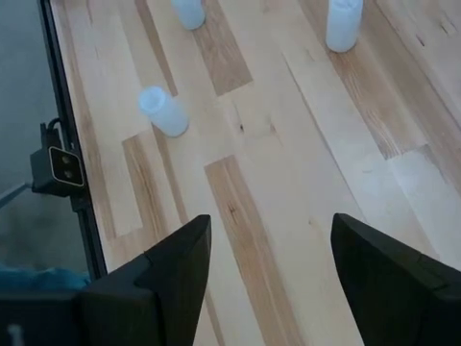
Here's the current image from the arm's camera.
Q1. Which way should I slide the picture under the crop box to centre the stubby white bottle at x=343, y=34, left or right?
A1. left

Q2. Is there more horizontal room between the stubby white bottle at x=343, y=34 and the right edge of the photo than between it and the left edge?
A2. no

